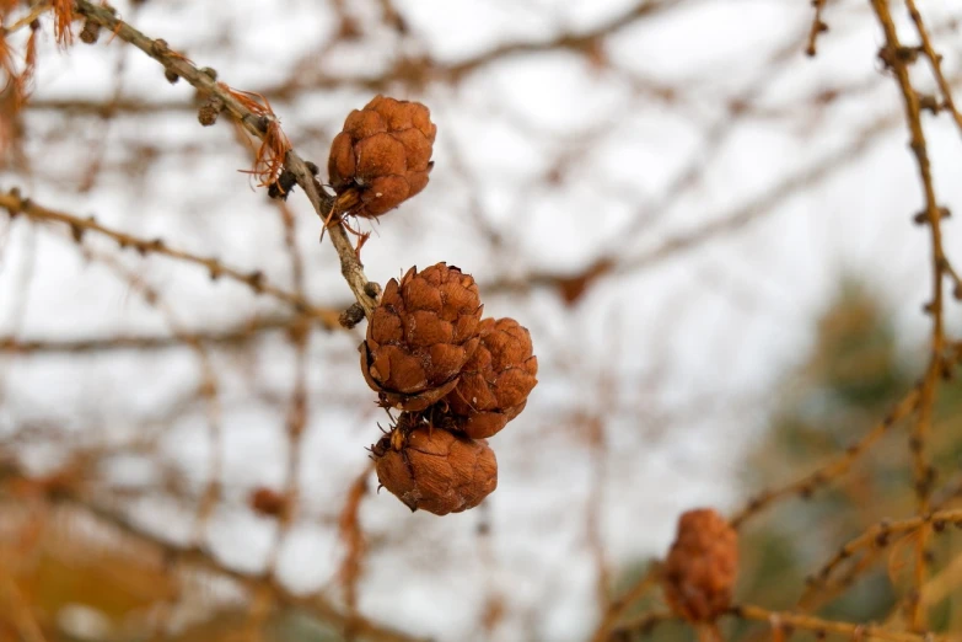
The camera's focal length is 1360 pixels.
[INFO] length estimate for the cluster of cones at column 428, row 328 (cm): 7.4
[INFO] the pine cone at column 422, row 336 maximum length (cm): 2.6
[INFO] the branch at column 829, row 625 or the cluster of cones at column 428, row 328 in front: cluster of cones
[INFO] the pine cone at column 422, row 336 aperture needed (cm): 1.8
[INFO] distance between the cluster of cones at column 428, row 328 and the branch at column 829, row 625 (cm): 13.2
